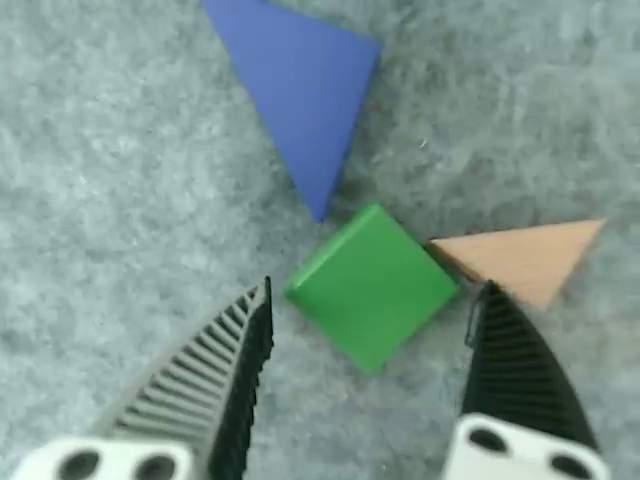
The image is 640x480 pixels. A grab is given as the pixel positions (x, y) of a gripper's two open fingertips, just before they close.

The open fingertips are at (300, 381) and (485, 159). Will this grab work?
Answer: Yes

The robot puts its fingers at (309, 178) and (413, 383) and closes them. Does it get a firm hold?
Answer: Yes

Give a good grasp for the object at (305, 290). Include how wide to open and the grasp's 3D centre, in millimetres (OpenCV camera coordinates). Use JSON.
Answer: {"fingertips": [[359, 130], [463, 361]], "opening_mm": 74, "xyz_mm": [27, 4, 127]}

